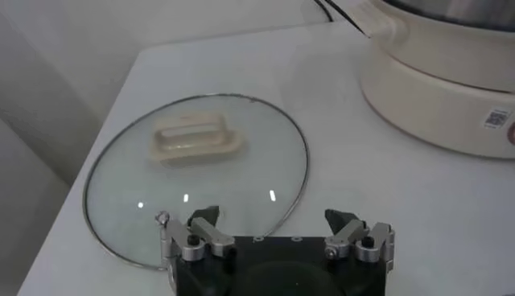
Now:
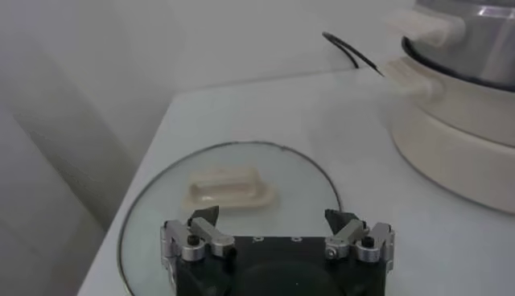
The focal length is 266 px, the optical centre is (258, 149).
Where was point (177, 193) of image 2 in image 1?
[143, 146]
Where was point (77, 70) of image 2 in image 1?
[24, 20]
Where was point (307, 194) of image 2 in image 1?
[276, 142]
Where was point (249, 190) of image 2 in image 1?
[216, 137]
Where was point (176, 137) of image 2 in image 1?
[142, 92]
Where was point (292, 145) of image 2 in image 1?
[262, 98]
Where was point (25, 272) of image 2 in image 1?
out of view
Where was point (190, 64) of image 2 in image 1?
[154, 16]
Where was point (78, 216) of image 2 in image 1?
[45, 181]
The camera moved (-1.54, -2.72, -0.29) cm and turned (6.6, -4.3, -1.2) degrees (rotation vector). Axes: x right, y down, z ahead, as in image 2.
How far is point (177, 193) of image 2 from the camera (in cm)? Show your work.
Same point in image 1: (143, 146)
Lens distortion: small
Corrected for the turn = (143, 146) rotated by (-6.6, 4.3, 1.2) degrees = (165, 174)
Disparity in y = 174 − 193 = -19 px
Pixels from centre = 174 − 149 = 25 px
Depth = (focal length × move down − pixels from centre × move ahead) ÷ disparity = (266 × (-2.72) − 25 × (-0.29)) ÷ (-19) = (-723.52 − (-7.25)) ÷ (-19) = -716.27 ÷ (-19) = 37.7 cm
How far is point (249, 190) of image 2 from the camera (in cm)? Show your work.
Same point in image 1: (216, 137)
Lens distortion: small
Corrected for the turn = (216, 137) rotated by (-6.6, 4.3, 1.2) degrees = (236, 167)
Disparity in y = 167 − 190 = -23 px
Pixels from centre = 167 − 149 = 18 px
Depth = (focal length × move down − pixels from centre × move ahead) ÷ disparity = (266 × (-2.72) − 18 × (-0.29)) ÷ (-23) = (-723.52 − (-5.22)) ÷ (-23) = -718.3 ÷ (-23) = 31.2 cm
